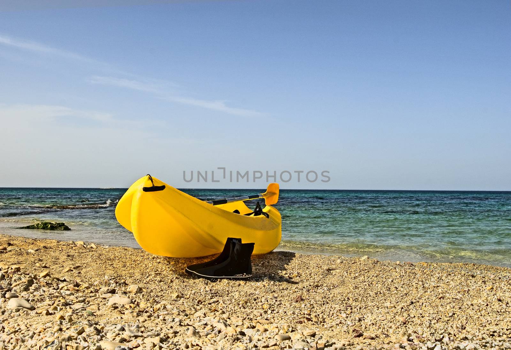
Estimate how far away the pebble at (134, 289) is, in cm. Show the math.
Edge pixels: (126, 289), (141, 289)
Real size ≈ 15.1 cm
Size in the image = 141 - 126 = 15 px
Focal length ≈ 350 px
Distance = focal length × real size / size in the image = 350 × 15.1 / 15 = 352.3 cm
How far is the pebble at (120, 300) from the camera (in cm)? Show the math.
Edge pixels: (108, 301), (132, 301)
Real size ≈ 21.9 cm
Size in the image = 132 - 108 = 24 px
Distance = focal length × real size / size in the image = 350 × 21.9 / 24 = 319.4 cm
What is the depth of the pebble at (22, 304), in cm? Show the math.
Edge pixels: (6, 305), (34, 306)
Real size ≈ 22.5 cm
Size in the image = √((34 - 6)² + (306 - 305)²) = 28 px
Distance = focal length × real size / size in the image = 350 × 22.5 / 28 = 281.2 cm
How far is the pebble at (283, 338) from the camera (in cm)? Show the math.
Edge pixels: (275, 339), (289, 335)
Real size ≈ 10.1 cm
Size in the image = √((289 - 275)² + (339 - 335)²) = 15 px
Distance = focal length × real size / size in the image = 350 × 10.1 / 15 = 235.7 cm
